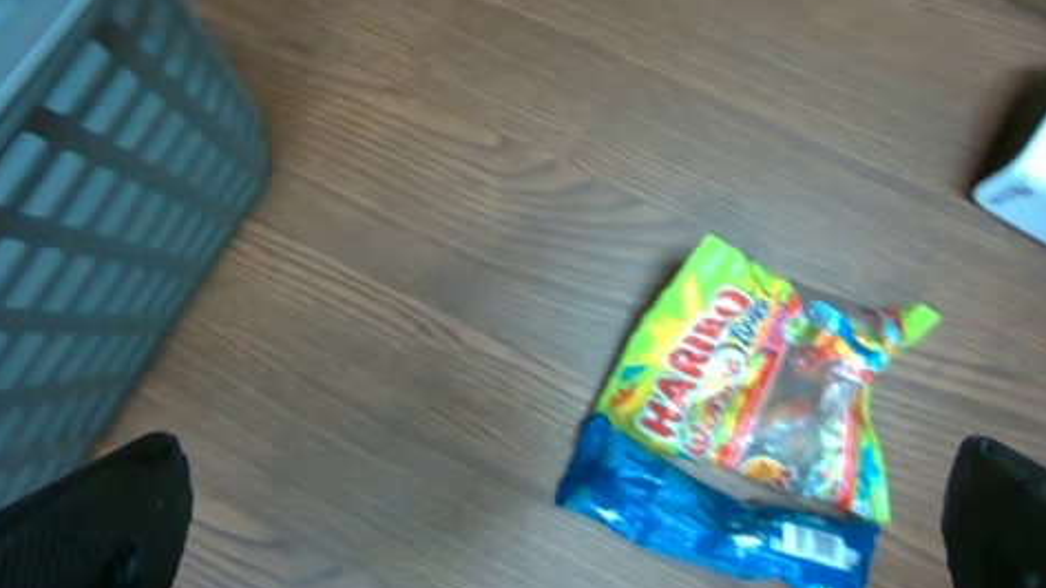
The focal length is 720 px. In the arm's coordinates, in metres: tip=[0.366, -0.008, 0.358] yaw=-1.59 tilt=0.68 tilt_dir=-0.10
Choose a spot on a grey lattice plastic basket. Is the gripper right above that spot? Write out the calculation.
Grey lattice plastic basket: at (60, 162)
Where the gripper would land: (514, 403)
Error right in the picture ~ -0.163 m
Error up in the picture ~ 0.085 m
Picture right, in the arm's axes = (cos(yaw), sin(yaw)) = (cos(-1.59), sin(-1.59)) = (-0.019, -1.000)
Picture up, in the arm's axes = (-sin(yaw), cos(yaw)) = (1.000, -0.019)
Move = error right * picture right + error up * picture up = -0.163 * (-0.019, -1.000) + 0.085 * (1.000, -0.019) = (0.088, 0.161) m
Goal = tip + move = (0.366, -0.008) + (0.088, 0.161) = (0.454, 0.153) m
Distance to move = sqrt(0.088**2 + 0.161**2) = 0.183 m
Lined up (within 0.02 m)? 0.183 >= 0.02, so no
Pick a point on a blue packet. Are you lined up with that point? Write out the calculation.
Blue packet: at (626, 487)
Where the gripper would land: (514, 403)
Error right in the picture ~ 0.066 m
Error up in the picture ~ -0.046 m
Picture right, in the arm's axes = (cos(yaw), sin(yaw)) = (cos(-1.59), sin(-1.59)) = (-0.019, -1.000)
Picture up, in the arm's axes = (-sin(yaw), cos(yaw)) = (1.000, -0.019)
Move = error right * picture right + error up * picture up = 0.066 * (-0.019, -1.000) + (-0.046) * (1.000, -0.019) = (-0.047, -0.065) m
Goal = tip + move = (0.366, -0.008) + (-0.047, -0.065) = (0.319, -0.073) m
Distance to move = sqrt((-0.047)**2 + (-0.065)**2) = 0.080 m
Lined up (within 0.02 m)? 0.080 >= 0.02, so no
